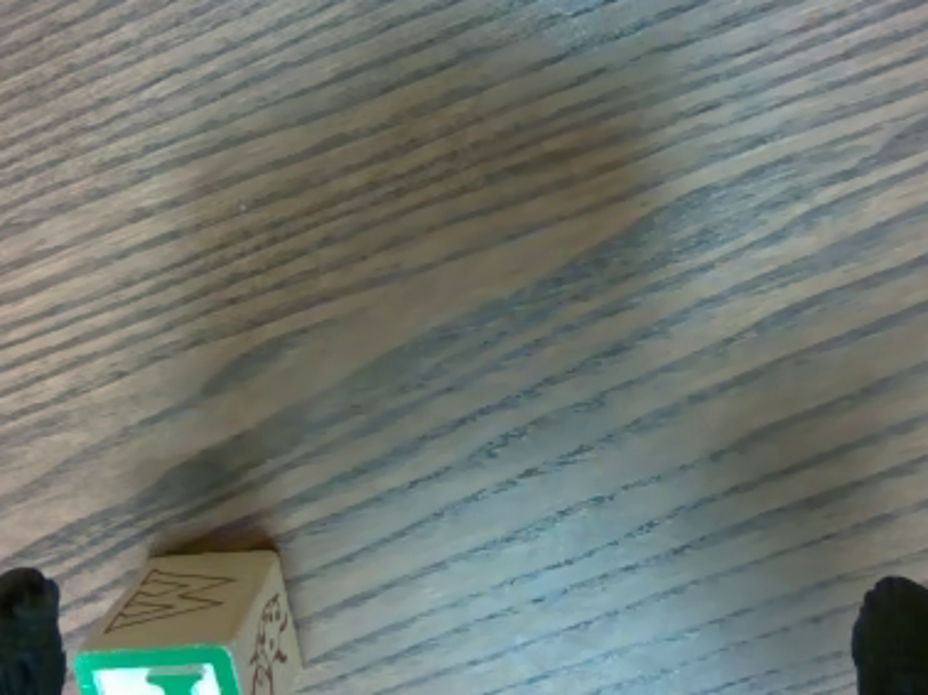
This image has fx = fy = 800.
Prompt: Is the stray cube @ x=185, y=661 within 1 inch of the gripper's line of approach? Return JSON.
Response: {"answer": false}

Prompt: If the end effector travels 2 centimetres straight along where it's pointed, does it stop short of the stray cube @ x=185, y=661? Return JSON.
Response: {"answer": true}

